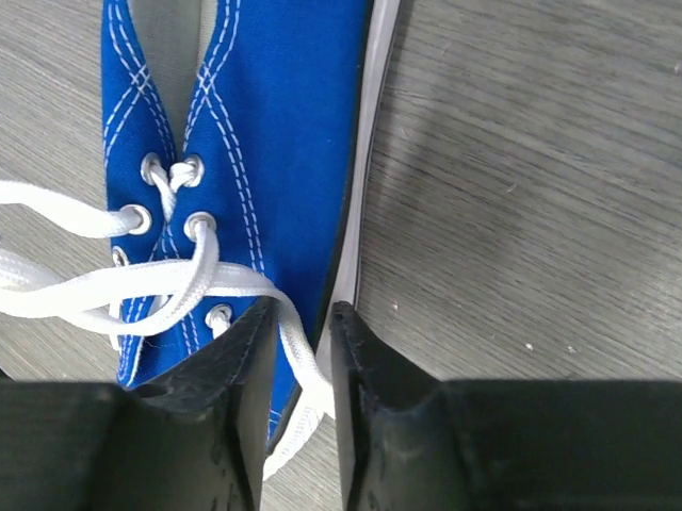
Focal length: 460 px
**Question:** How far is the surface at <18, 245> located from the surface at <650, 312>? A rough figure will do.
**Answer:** 12 inches

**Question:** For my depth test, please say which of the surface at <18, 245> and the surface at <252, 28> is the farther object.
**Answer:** the surface at <18, 245>

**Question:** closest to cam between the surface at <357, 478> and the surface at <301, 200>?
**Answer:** the surface at <357, 478>

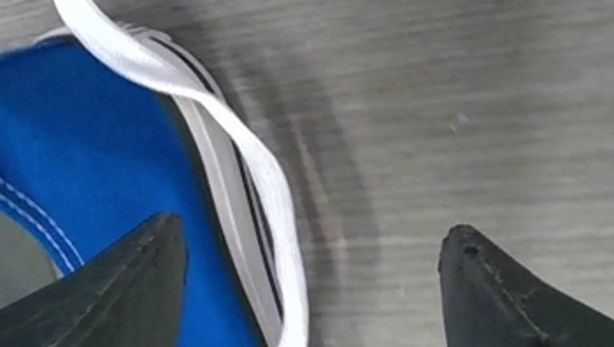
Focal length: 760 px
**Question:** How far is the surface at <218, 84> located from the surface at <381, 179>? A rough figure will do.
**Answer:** 2 inches

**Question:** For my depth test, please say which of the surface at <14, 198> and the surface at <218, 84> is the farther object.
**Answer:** the surface at <218, 84>

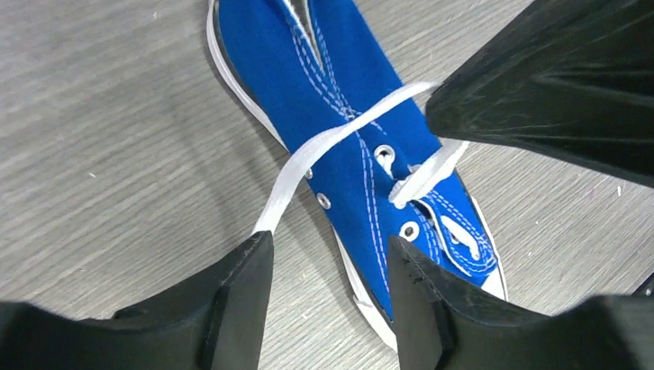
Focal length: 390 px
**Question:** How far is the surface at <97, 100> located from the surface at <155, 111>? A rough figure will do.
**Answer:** 1 inch

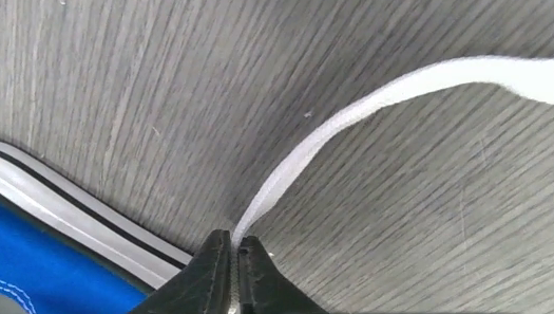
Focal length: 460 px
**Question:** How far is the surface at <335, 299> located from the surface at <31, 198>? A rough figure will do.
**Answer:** 5 inches

